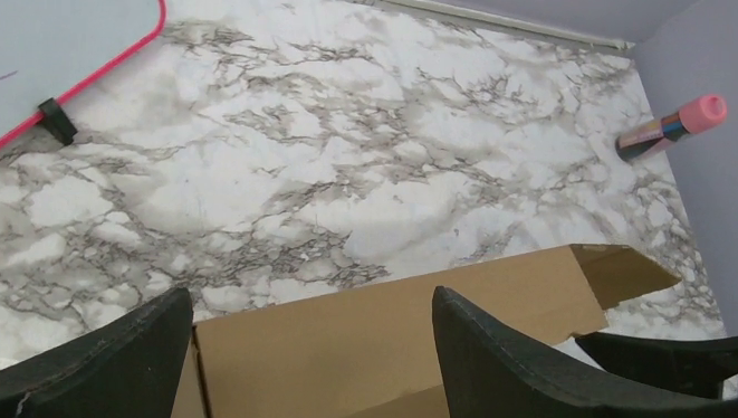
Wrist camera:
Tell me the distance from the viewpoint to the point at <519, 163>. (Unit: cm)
63.3 cm

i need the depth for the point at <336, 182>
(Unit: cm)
49.2 cm

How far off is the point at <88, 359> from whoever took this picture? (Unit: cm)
8.4 cm

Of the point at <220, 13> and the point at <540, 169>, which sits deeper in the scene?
the point at <540, 169>

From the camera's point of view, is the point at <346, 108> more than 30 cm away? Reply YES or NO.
YES

